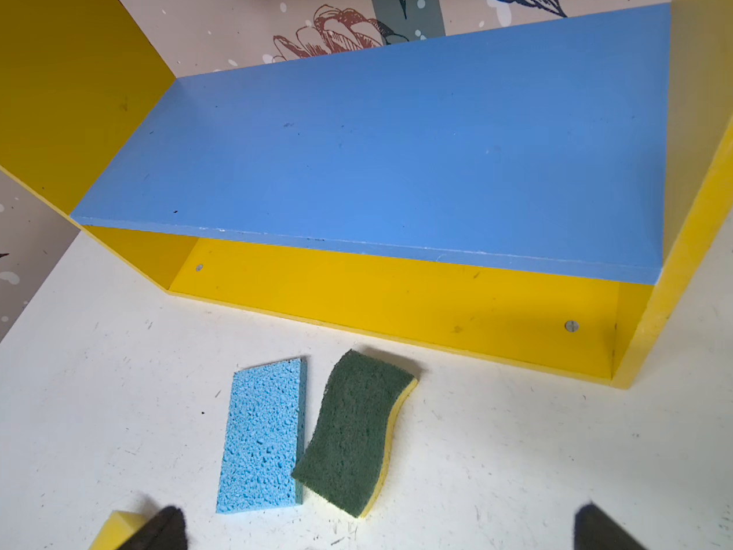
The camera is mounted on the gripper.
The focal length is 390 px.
Width across the dark-green scouring sponge @ 345,462, please.
about 6.5 centimeters
From the camera's point of view, which is nearer: the blue sponge @ 267,388 or the dark-green scouring sponge @ 345,462?
the dark-green scouring sponge
